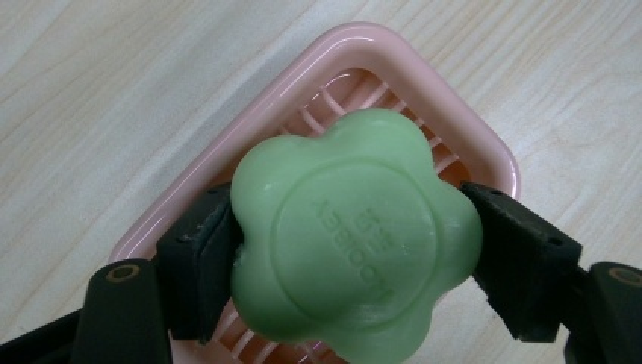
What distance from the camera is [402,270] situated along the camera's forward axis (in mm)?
70

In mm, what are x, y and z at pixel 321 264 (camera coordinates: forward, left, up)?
(71, 0, -18)

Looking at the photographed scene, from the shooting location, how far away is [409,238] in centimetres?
7.0

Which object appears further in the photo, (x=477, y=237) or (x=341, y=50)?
(x=341, y=50)

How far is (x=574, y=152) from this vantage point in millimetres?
141

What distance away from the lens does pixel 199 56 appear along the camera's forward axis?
5.08 inches

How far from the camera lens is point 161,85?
0.128 metres

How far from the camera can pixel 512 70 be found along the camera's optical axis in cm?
13.8

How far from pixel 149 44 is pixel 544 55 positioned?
16.3 cm

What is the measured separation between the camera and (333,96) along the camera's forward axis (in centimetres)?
12.0

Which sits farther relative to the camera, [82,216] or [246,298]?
[82,216]

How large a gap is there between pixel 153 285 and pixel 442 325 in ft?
0.391

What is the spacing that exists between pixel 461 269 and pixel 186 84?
116 millimetres

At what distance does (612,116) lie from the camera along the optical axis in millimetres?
142

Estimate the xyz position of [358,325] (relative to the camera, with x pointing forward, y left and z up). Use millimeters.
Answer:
(72, -8, -31)

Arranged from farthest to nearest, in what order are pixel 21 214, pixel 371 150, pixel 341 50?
pixel 21 214 → pixel 341 50 → pixel 371 150

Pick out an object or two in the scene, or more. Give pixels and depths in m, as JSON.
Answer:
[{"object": "pink slatted soap dish", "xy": [364, 52], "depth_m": 0.106}, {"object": "green flower-shaped soap bar", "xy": [352, 234], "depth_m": 0.070}]

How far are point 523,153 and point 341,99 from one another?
0.270 ft
